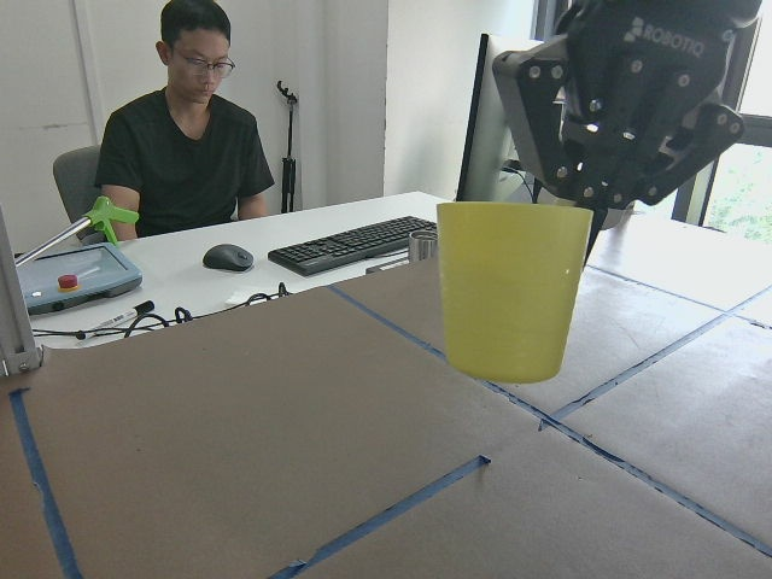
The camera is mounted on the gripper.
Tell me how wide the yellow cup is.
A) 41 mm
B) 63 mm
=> B
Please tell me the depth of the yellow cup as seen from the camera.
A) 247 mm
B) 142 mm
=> A
